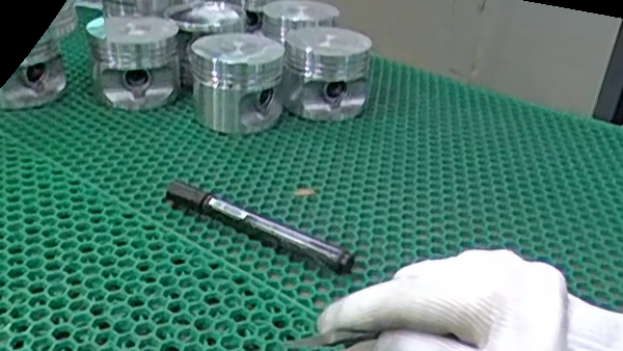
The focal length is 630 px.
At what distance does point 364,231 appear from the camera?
43.3cm

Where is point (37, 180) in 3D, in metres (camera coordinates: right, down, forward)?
(-0.198, 0.003, 0.455)

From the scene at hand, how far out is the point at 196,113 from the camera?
0.554m

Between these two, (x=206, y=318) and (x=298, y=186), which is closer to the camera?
(x=206, y=318)

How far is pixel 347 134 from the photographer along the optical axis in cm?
55.4

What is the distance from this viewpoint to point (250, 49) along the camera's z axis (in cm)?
54.2

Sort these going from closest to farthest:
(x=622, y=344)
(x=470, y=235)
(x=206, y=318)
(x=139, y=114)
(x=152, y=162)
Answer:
(x=622, y=344) → (x=206, y=318) → (x=470, y=235) → (x=152, y=162) → (x=139, y=114)

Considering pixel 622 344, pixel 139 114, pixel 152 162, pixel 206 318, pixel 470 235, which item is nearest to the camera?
pixel 622 344

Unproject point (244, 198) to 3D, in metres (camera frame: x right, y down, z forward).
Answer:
(-0.049, 0.017, 0.458)

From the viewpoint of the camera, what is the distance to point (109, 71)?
1.829ft

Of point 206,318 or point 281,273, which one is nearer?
point 206,318

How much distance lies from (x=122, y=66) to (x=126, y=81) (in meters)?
0.013

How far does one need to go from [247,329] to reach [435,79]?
0.383 metres

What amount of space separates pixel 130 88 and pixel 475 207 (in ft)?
1.037

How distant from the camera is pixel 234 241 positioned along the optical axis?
0.414 meters

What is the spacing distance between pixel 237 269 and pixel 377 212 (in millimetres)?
121

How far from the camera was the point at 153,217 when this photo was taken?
16.94 inches

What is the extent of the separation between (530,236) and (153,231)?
263 millimetres

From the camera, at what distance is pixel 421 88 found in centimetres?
62.8

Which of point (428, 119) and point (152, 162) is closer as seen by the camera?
point (152, 162)

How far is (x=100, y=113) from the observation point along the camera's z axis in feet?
1.824

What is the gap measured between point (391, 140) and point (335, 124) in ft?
0.176

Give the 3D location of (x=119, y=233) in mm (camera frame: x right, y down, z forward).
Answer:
(-125, 38, 410)
